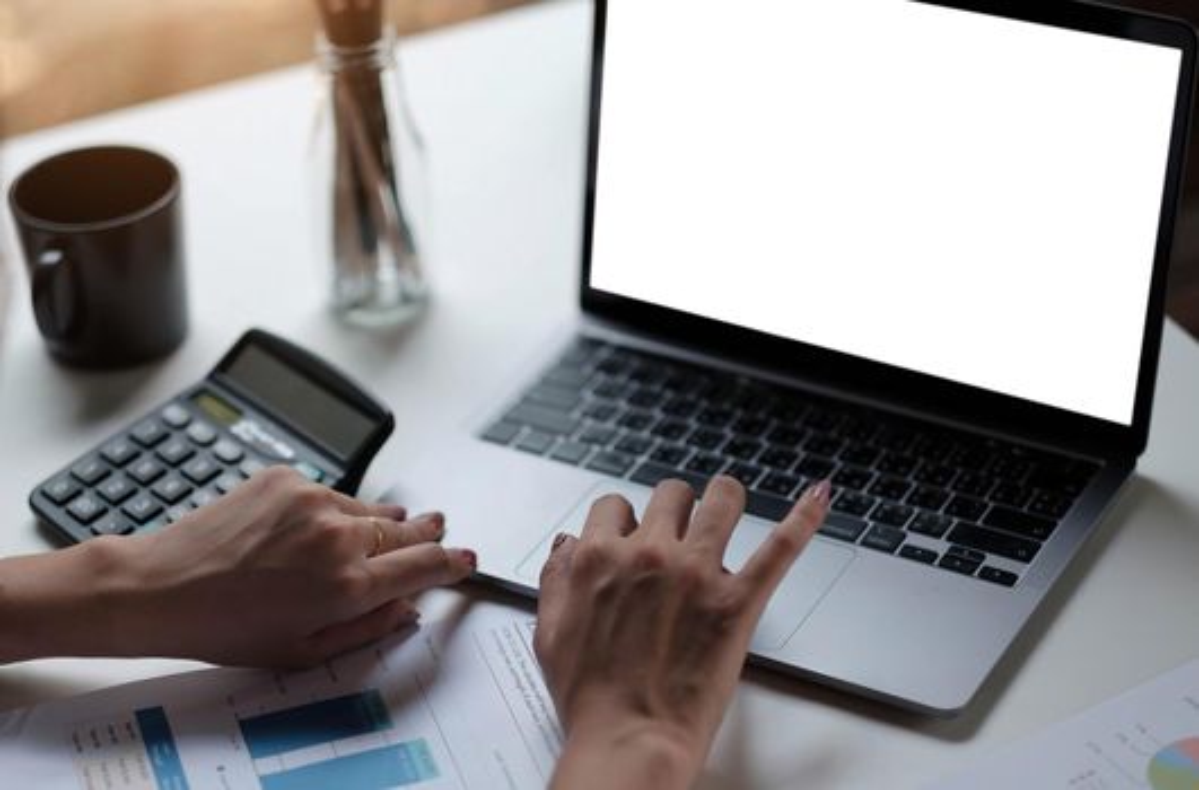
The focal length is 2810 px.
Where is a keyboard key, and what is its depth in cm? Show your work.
Position in the image: (994, 542)
Edges: (951, 531), (1039, 549)
Span in the image = sqrt((1039 - 951)^2 + (549 - 531)^2) = 90 px
True span: about 3.9 cm
Distance from the camera = focal length * true span / span in the image = 2810 * 3.9 / 90 = 121.8 cm
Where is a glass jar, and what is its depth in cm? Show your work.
Position in the image: (369, 186)
Edges: (357, 46), (380, 326)
Span in the image = sqrt((380 - 357)^2 + (326 - 46)^2) = 281 px
True span: about 13.8 cm
Distance from the camera = focal length * true span / span in the image = 2810 * 13.8 / 281 = 138.0 cm
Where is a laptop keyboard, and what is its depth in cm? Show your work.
Position in the image: (798, 452)
Edges: (527, 393), (1064, 515)
Span in the image = sqrt((1064 - 527)^2 + (515 - 393)^2) = 551 px
True span: about 24.9 cm
Distance from the camera = focal length * true span / span in the image = 2810 * 24.9 / 551 = 127.0 cm
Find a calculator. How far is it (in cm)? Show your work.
Position in the image: (220, 443)
Edges: (34, 511), (364, 393)
Span in the image = sqrt((364 - 34)^2 + (511 - 393)^2) = 350 px
True span: about 15.8 cm
Distance from the camera = focal length * true span / span in the image = 2810 * 15.8 / 350 = 126.9 cm
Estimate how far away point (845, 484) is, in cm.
124.8
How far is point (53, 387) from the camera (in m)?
1.349
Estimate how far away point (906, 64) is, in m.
1.244
